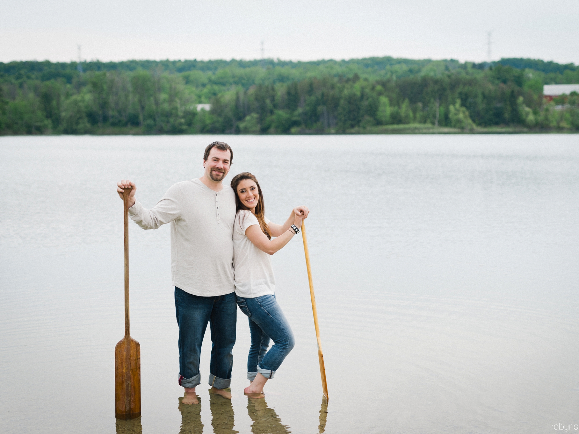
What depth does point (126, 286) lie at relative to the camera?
4.22 m

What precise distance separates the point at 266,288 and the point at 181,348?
762 millimetres

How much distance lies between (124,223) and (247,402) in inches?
67.4

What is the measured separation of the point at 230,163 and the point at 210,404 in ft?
6.09

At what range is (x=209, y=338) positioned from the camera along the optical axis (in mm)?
6155

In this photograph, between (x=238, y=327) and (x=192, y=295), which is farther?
(x=238, y=327)

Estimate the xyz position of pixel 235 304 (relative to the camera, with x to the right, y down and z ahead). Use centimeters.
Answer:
(-39, 64, 447)

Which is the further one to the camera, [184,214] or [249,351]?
[249,351]

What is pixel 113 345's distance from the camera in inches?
233

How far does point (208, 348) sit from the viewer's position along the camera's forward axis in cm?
589

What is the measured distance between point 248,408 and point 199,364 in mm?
662

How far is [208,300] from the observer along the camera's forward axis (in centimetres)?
434

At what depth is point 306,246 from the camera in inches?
180

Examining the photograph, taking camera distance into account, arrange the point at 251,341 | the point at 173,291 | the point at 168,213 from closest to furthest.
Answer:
the point at 168,213 → the point at 251,341 → the point at 173,291

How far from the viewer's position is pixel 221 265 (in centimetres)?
432

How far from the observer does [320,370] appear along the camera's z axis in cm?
491

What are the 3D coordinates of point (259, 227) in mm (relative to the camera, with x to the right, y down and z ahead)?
(-209, 75, 4287)

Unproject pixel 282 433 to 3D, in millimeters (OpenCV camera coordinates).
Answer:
(-46, 1513, 4221)

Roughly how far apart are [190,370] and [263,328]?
633mm

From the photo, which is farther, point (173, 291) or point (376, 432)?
point (173, 291)

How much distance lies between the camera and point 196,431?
424 cm

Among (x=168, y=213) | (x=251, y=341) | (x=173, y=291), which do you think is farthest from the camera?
(x=173, y=291)

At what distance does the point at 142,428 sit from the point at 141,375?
0.85 m
